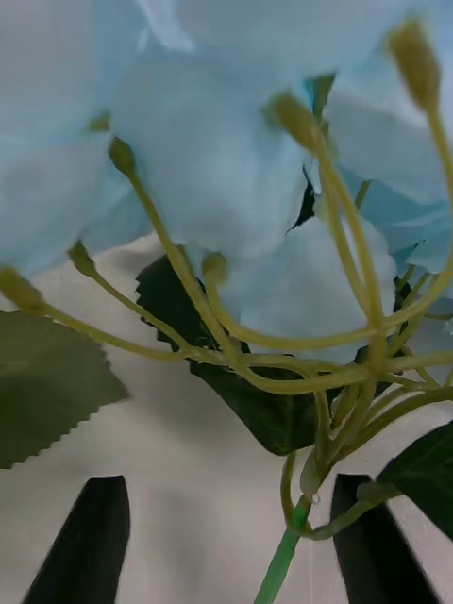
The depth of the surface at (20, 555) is 129mm.
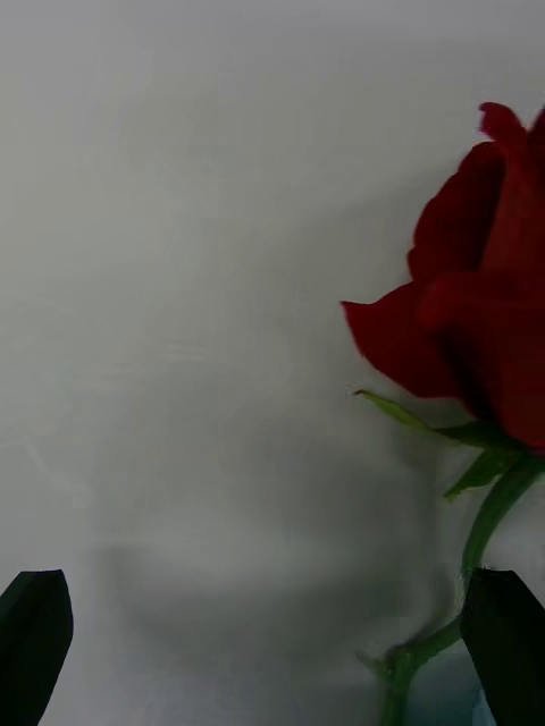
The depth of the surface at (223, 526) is 120mm.
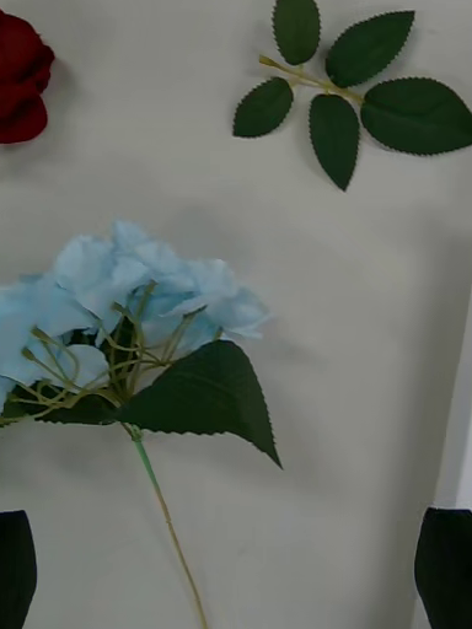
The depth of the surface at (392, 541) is 319mm.
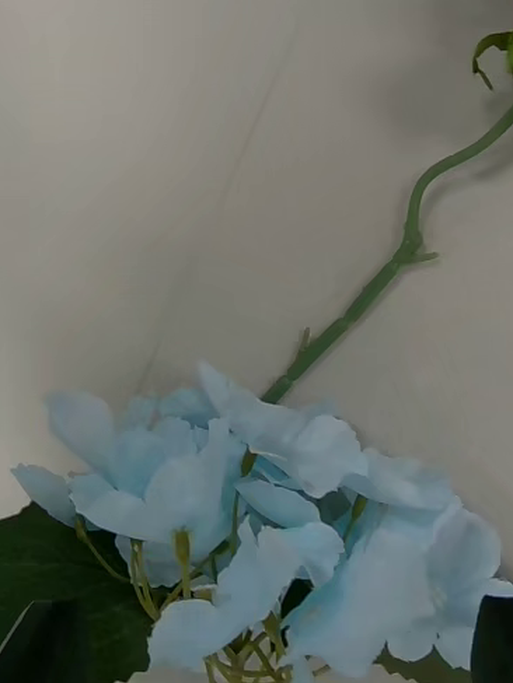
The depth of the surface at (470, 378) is 203mm.
